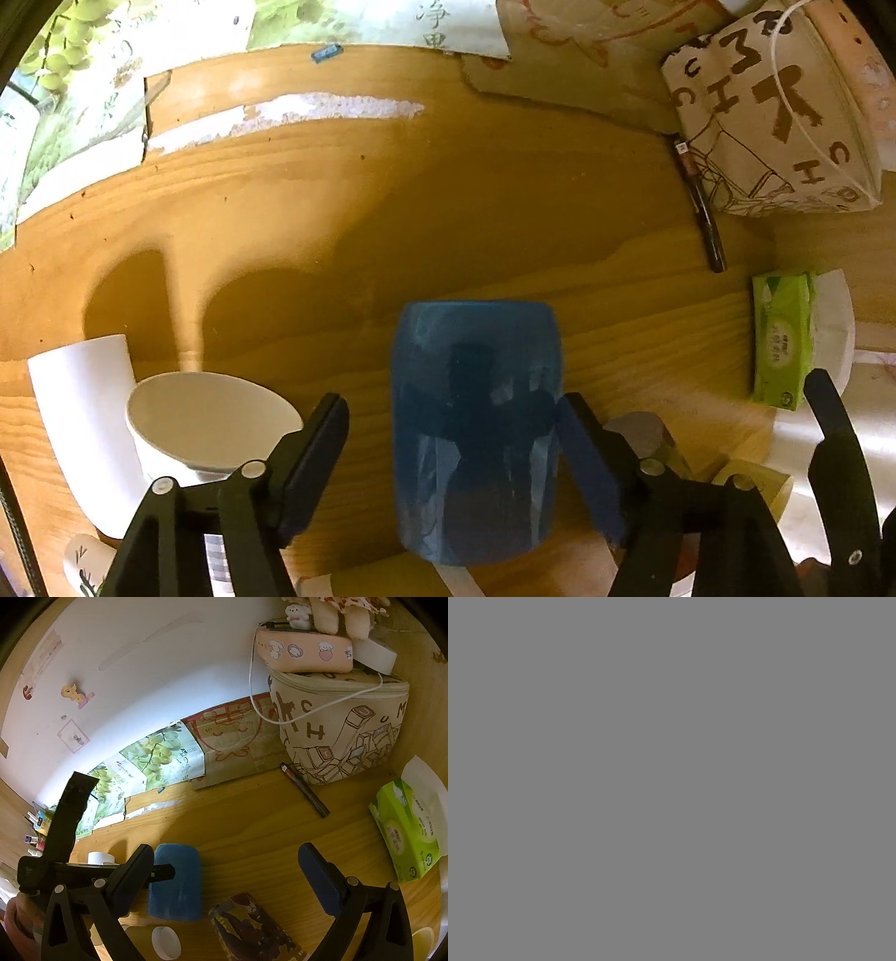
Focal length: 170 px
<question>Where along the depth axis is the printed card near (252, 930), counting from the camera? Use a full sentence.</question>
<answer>In this image, the depth of the printed card near (252, 930) is roughly 123 millimeters.</answer>
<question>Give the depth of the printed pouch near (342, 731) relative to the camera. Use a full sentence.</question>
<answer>In camera coordinates, the printed pouch near (342, 731) has a depth of 156 millimeters.</answer>
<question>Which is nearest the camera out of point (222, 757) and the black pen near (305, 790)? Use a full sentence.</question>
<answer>In the comparison between point (222, 757) and the black pen near (305, 790), the closer to the camera is the black pen near (305, 790).</answer>
